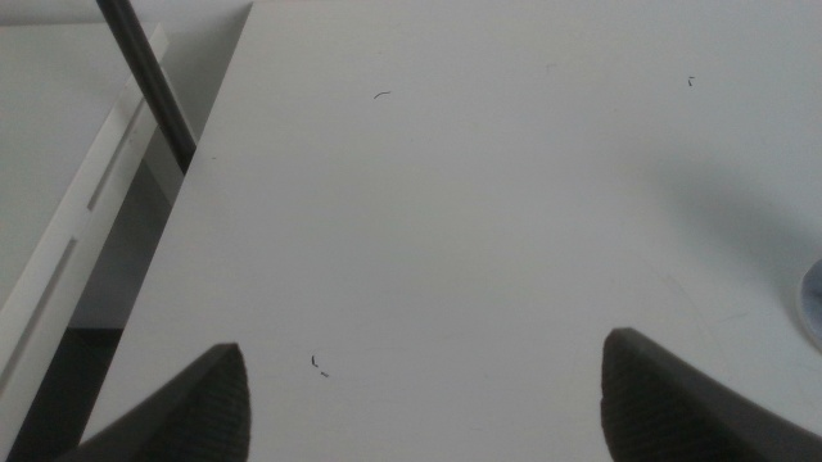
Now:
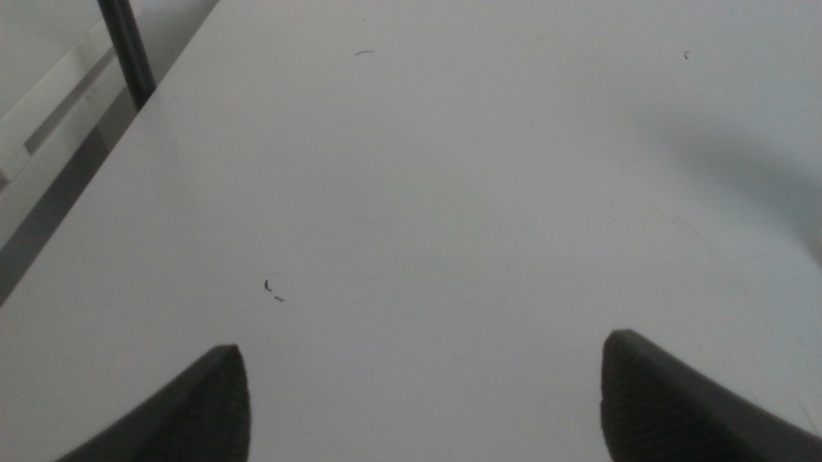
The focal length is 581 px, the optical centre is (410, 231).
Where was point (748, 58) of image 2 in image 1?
[751, 81]
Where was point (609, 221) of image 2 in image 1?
[606, 284]
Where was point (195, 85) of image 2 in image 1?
[230, 140]
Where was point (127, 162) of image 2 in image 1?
[182, 233]
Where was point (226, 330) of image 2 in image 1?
[284, 406]
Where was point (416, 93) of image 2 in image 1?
[432, 140]
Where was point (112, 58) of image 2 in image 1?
[148, 100]
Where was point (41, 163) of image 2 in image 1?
[101, 217]
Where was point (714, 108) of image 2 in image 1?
[713, 147]
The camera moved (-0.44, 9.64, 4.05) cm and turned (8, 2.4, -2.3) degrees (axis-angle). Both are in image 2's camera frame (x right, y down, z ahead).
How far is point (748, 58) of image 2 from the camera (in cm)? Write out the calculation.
In image 1: (751, 81)
Lens distortion: small
Corrected for the turn = (751, 81) rotated by (-8, -2.4, 2.3) degrees = (715, 180)
Disparity in y = 180 − 58 = 122 px
Pixels from centre = 180 − 231 = -51 px
Depth = (focal length × move down − pixels from centre × move ahead) / disparity = (581 × 9.64 − (-51) × 4.05) / 122 = (5600.84 − (-206.55)) / 122 = 5807.39 / 122 = 47.6 cm
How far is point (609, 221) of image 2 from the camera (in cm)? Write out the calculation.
In image 1: (606, 284)
Lens distortion: small
Corrected for the turn = (606, 284) rotated by (-8, -2.4, 2.3) degrees = (580, 374)
Disparity in y = 374 − 221 = 153 px
Pixels from centre = 374 − 231 = 143 px
Depth = (focal length × move down − pixels from centre × move ahead) / disparity = (581 × 9.64 − 143 × 4.05) / 153 = (5600.84 − 579.15) / 153 = 5021.69 / 153 = 32.8 cm
